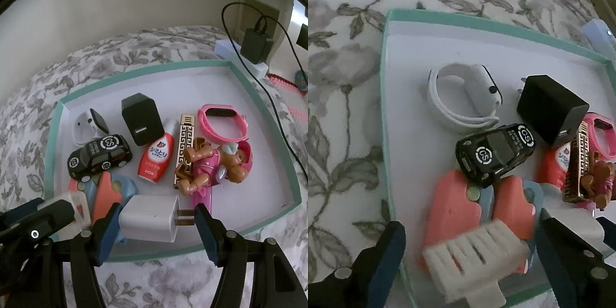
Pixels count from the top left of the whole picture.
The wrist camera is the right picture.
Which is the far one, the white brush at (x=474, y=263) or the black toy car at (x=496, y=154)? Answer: It would be the black toy car.
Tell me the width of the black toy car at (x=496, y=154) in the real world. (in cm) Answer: 3.0 cm wide.
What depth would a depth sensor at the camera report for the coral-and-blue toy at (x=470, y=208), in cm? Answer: Approximately 15.2 cm.
